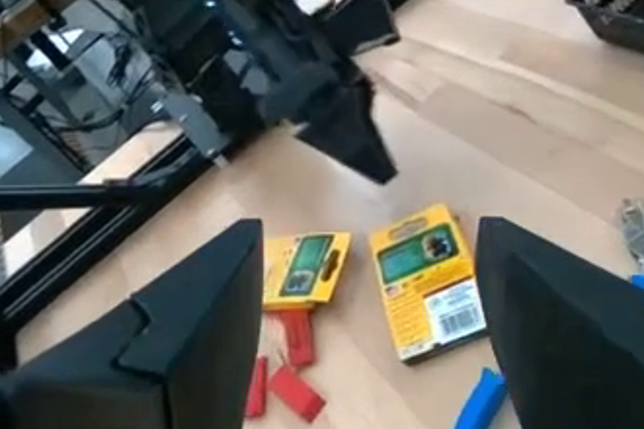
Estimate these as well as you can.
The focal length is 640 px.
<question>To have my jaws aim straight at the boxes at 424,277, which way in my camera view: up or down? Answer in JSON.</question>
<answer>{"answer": "down"}</answer>
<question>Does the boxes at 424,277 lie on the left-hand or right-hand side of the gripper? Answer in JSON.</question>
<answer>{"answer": "right"}</answer>
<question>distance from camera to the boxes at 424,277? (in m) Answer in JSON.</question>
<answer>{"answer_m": 0.476}</answer>
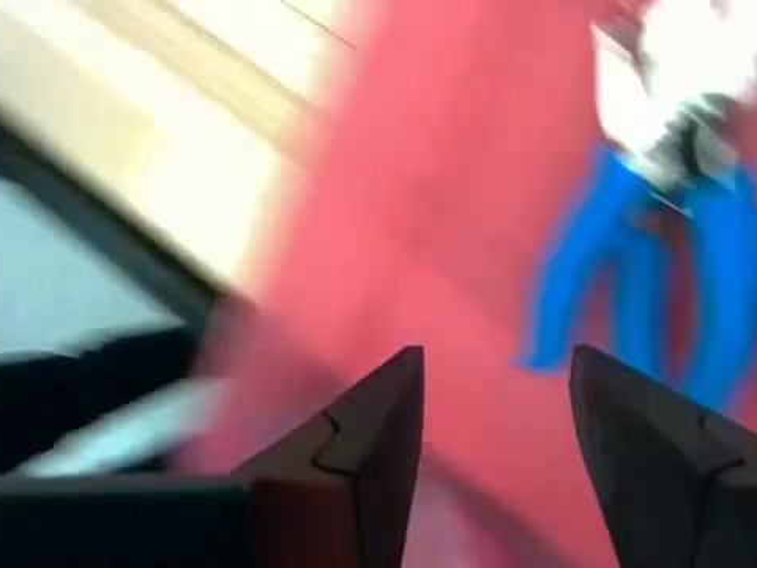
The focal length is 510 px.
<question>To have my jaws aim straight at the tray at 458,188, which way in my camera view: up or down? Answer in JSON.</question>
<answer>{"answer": "up"}</answer>
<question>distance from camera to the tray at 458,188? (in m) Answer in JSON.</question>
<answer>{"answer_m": 0.189}</answer>
